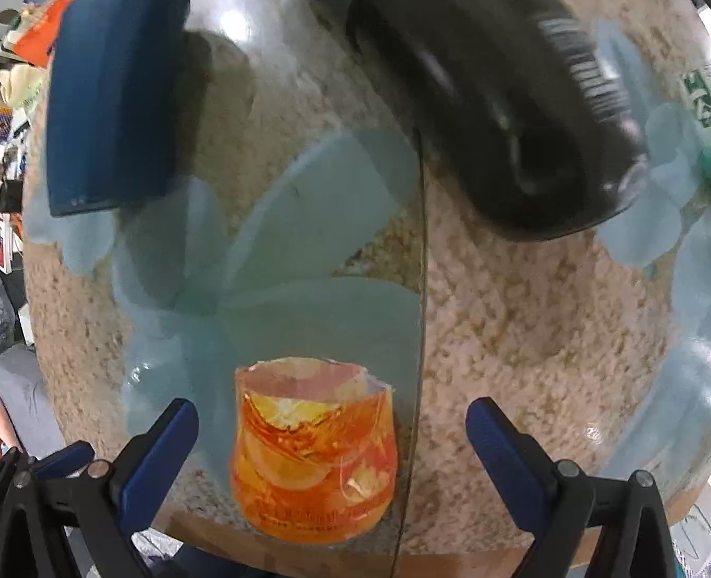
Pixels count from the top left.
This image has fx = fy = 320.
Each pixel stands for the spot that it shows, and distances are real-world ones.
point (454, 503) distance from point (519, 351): 9.2 cm
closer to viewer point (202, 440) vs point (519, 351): point (519, 351)
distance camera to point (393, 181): 12.4 cm
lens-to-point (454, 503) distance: 14.2 cm
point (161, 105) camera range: 11.1 cm
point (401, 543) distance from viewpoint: 15.0 cm
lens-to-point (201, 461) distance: 16.1 cm
